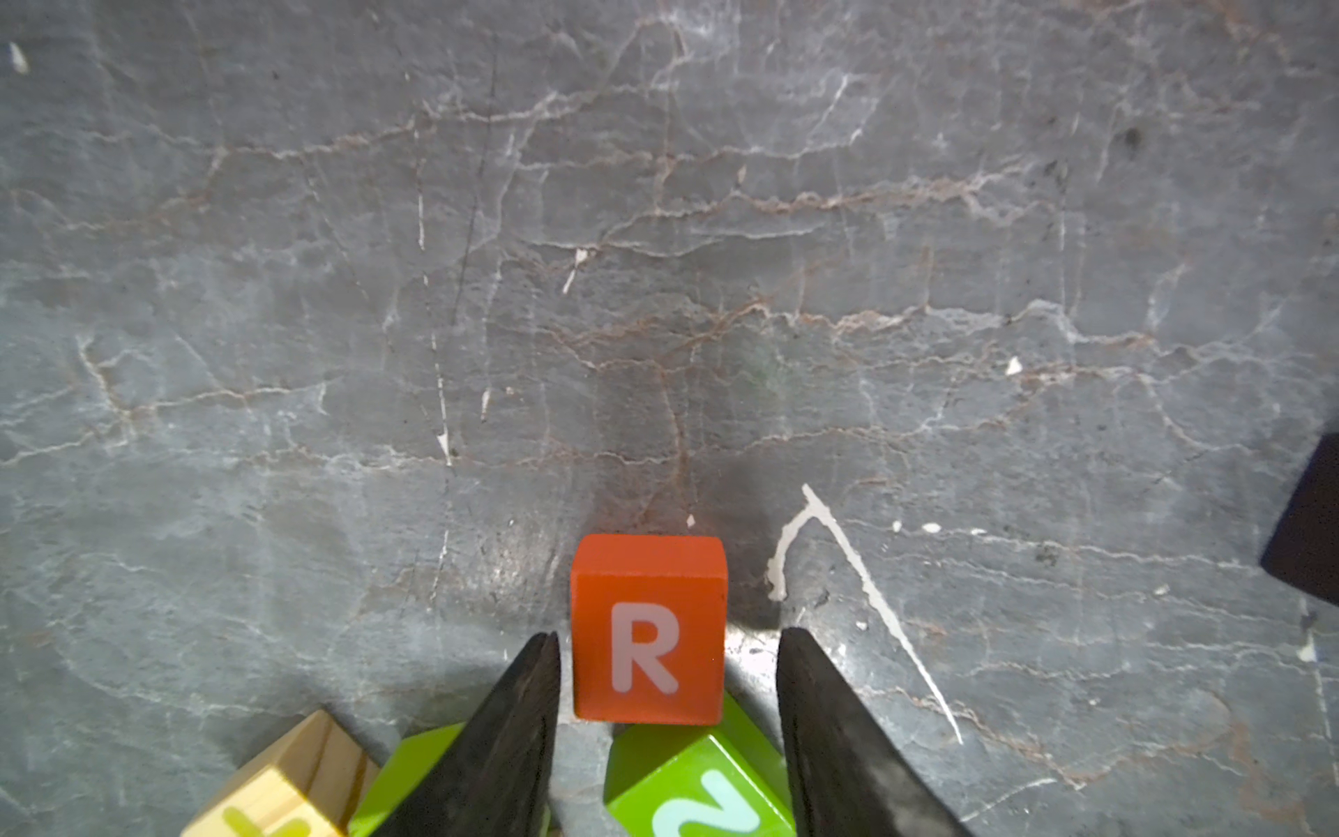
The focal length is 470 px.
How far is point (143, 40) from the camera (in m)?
0.085
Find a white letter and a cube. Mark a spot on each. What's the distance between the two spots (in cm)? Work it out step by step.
White letter: pixel (630, 612), depth: about 8.5 cm
Cube: pixel (681, 774), depth: about 9.2 cm
Difference across the image: about 3.4 cm
Depth difference = 9.2 - 8.5 = 0.7 cm
Straight-line distance = sqrt(difference across the image^2 + depth difference^2) = sqrt(3.4^2 + 0.7^2) = 3.5 cm
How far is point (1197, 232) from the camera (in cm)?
8.8
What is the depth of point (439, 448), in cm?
9.7
